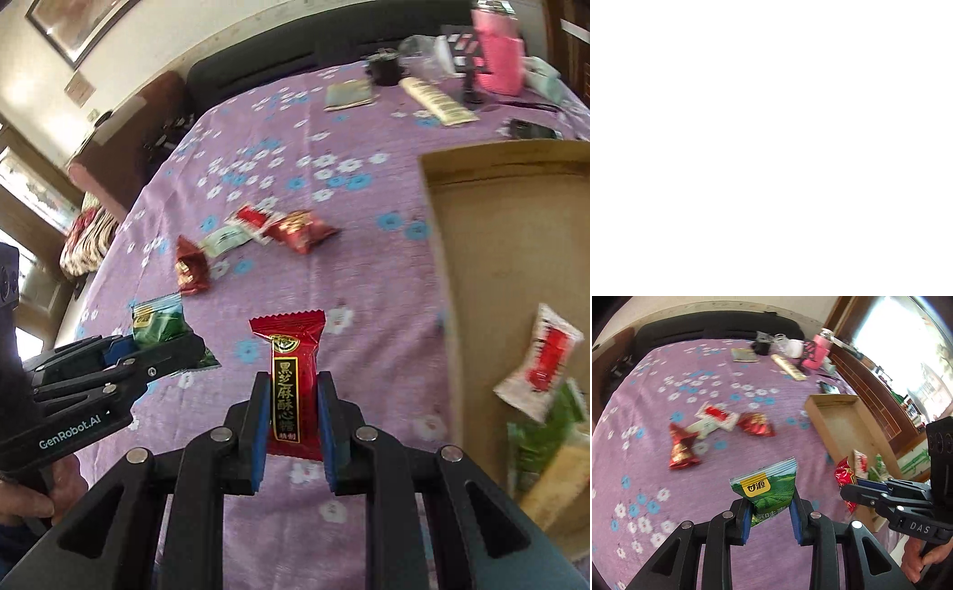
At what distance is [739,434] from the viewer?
230mm

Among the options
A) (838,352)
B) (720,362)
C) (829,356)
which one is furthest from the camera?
(829,356)

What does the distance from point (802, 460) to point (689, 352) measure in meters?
0.511

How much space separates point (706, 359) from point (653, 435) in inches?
11.87

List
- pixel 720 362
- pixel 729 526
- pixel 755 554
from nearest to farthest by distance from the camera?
pixel 729 526
pixel 755 554
pixel 720 362

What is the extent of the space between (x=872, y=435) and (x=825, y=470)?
0.741ft

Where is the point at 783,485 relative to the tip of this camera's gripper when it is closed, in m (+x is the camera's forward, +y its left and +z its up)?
(-0.030, -0.010, 0.010)

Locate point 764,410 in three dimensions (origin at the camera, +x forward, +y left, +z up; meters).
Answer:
(0.273, 0.012, 0.085)

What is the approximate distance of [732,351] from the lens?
0.381 m

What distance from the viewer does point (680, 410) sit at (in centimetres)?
21.8

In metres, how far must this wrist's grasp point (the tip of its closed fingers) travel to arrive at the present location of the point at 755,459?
0.090

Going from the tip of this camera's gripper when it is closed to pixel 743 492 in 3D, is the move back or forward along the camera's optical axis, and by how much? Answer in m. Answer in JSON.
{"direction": "back", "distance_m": 0.040}

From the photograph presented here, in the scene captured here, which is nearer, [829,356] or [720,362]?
[720,362]

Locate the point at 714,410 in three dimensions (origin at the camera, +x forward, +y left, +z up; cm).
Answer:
(22.5, 10.0, 7.5)

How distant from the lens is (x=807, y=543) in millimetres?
66

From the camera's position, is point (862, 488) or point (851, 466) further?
point (851, 466)

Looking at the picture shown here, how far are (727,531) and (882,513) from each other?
12.8 cm

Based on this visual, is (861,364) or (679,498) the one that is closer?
(679,498)

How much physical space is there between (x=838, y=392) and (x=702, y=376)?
419 mm

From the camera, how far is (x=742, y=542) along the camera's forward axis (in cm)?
6.5

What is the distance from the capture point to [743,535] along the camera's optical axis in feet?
0.220

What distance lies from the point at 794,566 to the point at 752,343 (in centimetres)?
65.8

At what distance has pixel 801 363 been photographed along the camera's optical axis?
42.8cm

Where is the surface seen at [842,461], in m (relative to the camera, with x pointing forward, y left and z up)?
(0.143, -0.082, -0.011)

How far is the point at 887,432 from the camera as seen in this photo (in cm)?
73.6

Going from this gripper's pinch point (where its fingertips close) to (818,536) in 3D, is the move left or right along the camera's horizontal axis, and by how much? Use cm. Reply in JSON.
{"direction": "right", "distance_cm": 2.6}

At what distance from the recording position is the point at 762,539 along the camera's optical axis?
15.8cm
